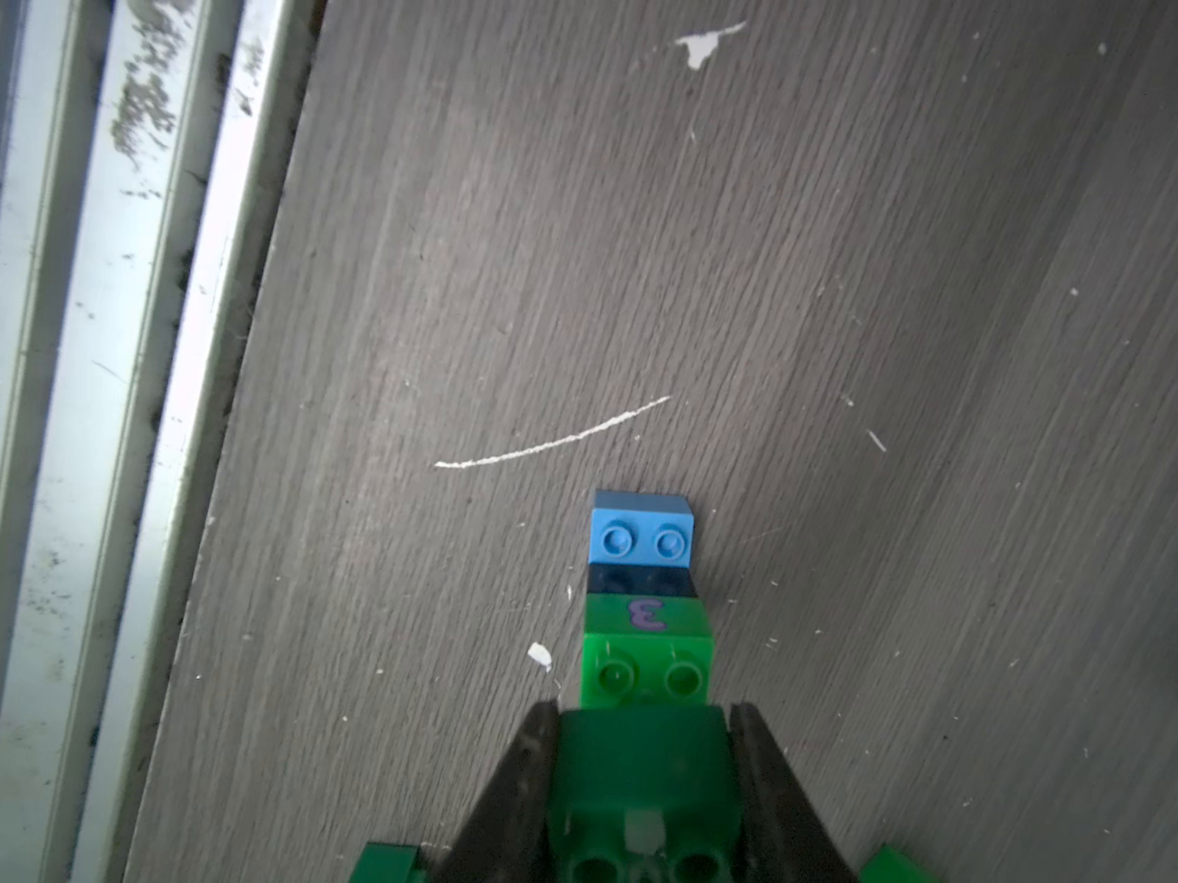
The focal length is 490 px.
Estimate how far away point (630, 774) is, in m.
0.08
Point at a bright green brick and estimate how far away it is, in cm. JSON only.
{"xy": [647, 642], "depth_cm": 11.5}
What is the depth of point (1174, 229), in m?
0.17
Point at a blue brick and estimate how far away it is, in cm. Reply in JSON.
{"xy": [643, 525], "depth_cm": 15.2}
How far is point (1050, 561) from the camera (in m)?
0.19
